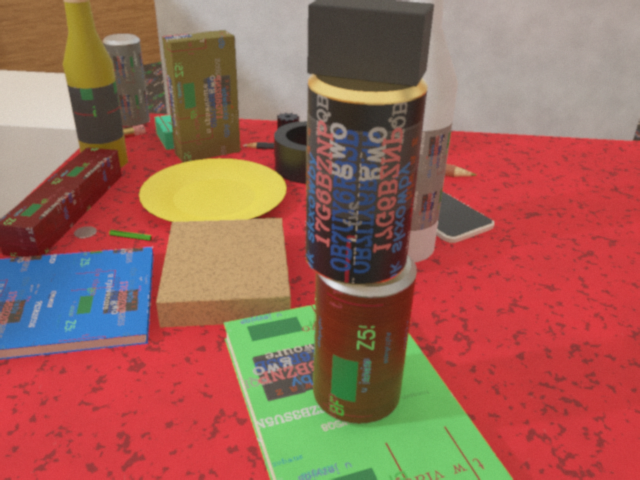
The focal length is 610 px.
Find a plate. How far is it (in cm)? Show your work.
Position in the image: (212, 191)
Edges: (140, 192), (285, 187)
Span in the image = sqrt((285 - 140)^2 + (192 - 187)^2) = 145 px
Actual span ≈ 17.7 cm
Distance from the camera = focal length * actual span / span in the image = 610 * 17.7 / 145 = 74.5 cm
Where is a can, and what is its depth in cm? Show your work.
Position in the image: (361, 346)
Edges: (314, 338), (407, 340)
Span in the image = sqrt((407 - 314)^2 + (340 - 338)^2) = 93 px
Actual span ≈ 6.3 cm
Distance from the camera = focal length * actual span / span in the image = 610 * 6.3 / 93 = 41.3 cm
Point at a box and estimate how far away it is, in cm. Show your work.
Position in the image: (202, 94)
Edges: (169, 99), (237, 92)
Span in the image = sqrt((237 - 169)^2 + (99 - 92)^2) = 68 px
Actual span ≈ 9.2 cm
Distance from the camera = focal length * actual span / span in the image = 610 * 9.2 / 68 = 82.5 cm
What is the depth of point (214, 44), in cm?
79.0
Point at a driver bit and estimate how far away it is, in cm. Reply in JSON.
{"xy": [130, 235], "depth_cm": 67.4}
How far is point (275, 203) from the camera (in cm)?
72.3
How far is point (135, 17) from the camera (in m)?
4.27
